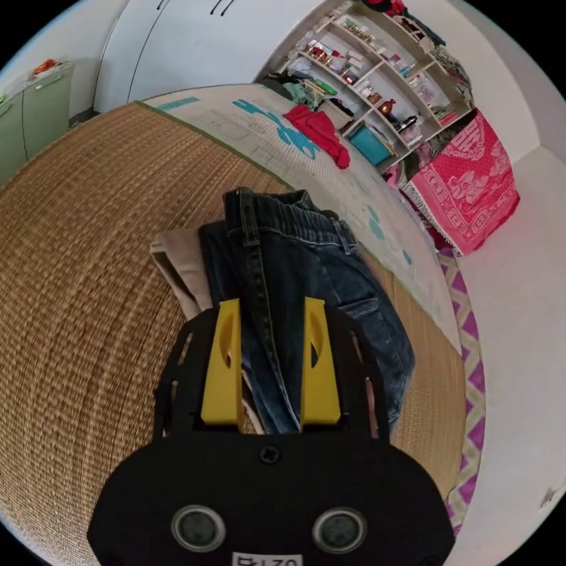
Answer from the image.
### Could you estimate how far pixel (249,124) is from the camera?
1.035 m

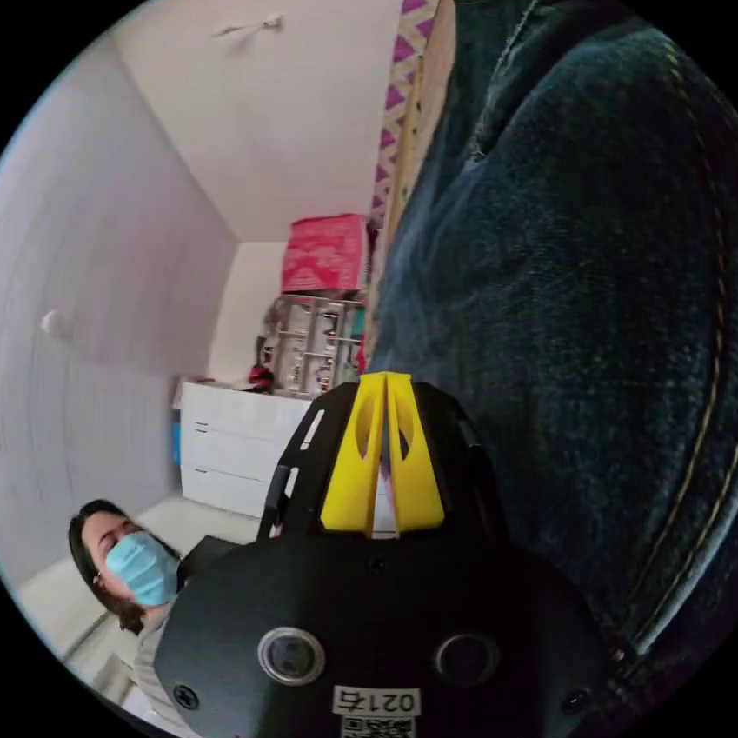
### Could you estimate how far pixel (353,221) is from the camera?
4.131 m

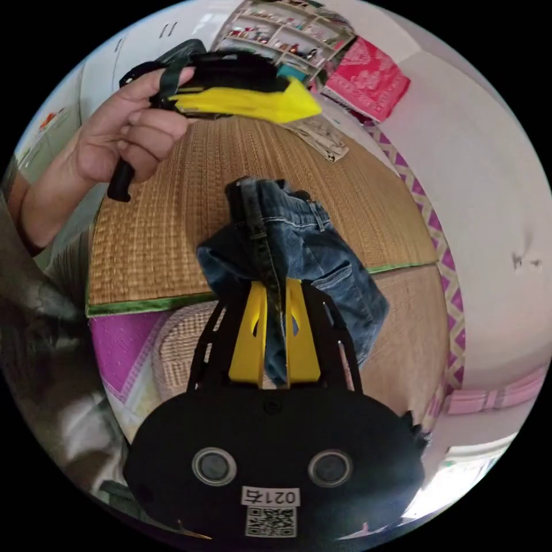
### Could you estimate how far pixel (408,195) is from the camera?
1.941 m

